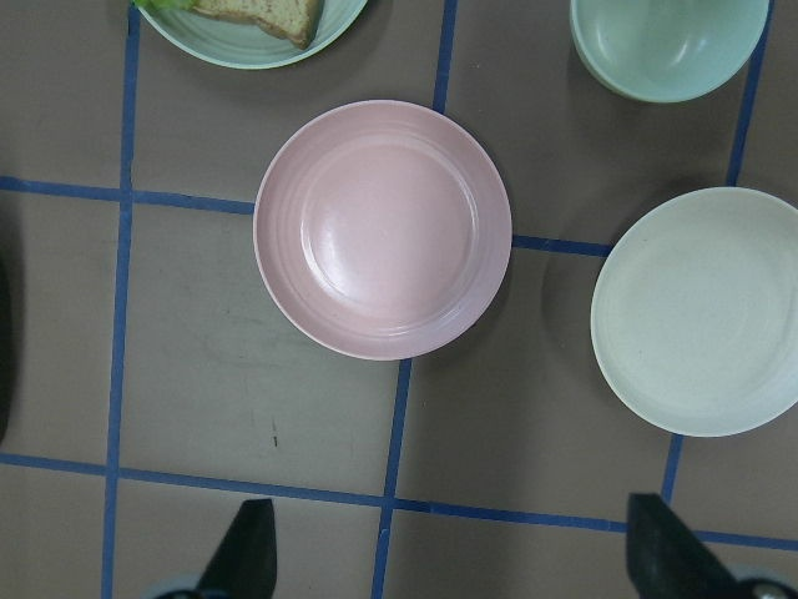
Input: the pink plate at (382, 228) how wide
Roughly is fine.
Output: 0.20 m
Input: Any idea how far the white plate at (700, 313) is from the pink plate at (382, 228)? Roughly is fine.
Output: 0.27 m
